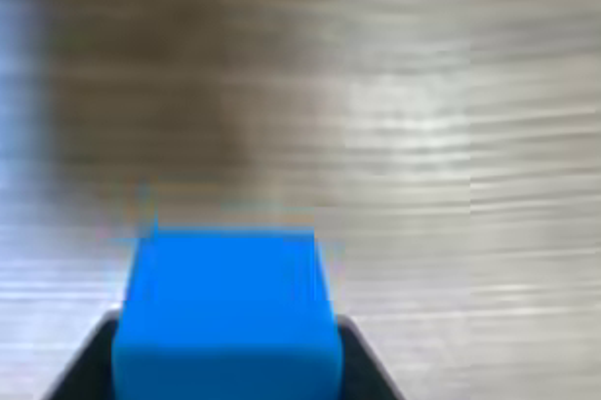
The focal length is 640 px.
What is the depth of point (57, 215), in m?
0.122
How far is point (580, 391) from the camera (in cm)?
14.5
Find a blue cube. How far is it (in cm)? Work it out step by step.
Location: (227, 346)
Edge pixels: (114, 366), (340, 366)
Span in the image = 340 - 114 = 226 px
Actual span ~ 2.6 cm
Distance from the camera = focal length * actual span / span in the image = 640 * 2.6 / 226 = 7.4 cm
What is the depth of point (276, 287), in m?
0.084
